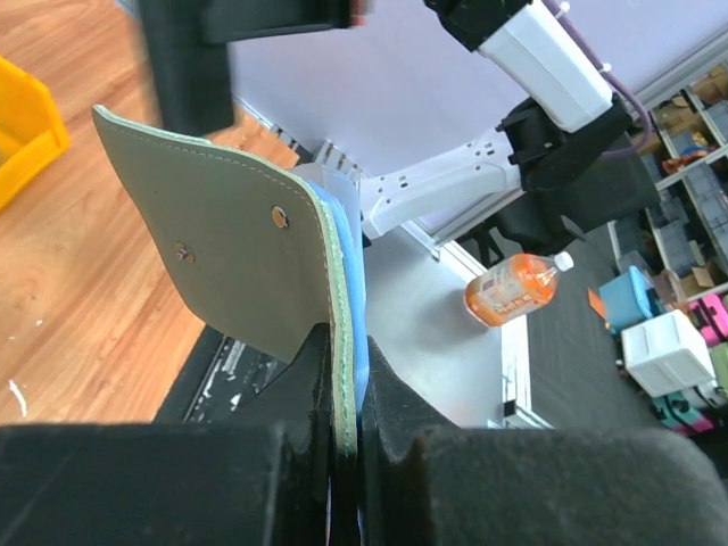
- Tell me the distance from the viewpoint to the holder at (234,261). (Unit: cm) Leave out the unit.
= 15.5
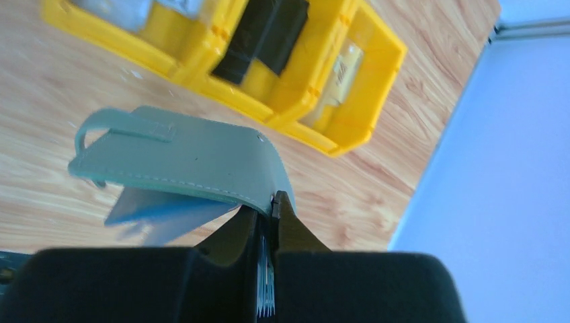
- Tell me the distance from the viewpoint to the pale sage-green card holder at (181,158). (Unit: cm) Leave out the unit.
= 12.2
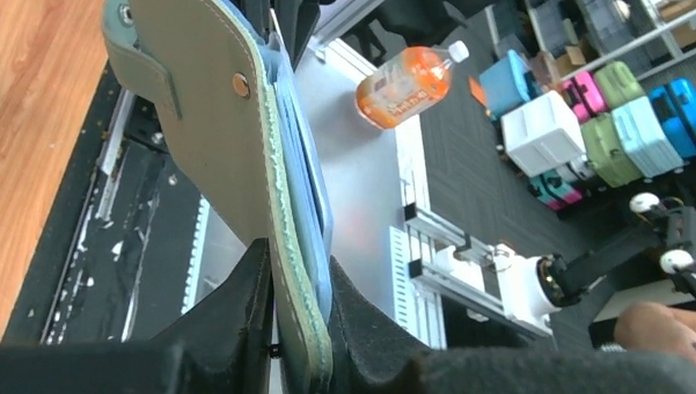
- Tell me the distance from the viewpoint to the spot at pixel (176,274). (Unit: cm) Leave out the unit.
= 50.6
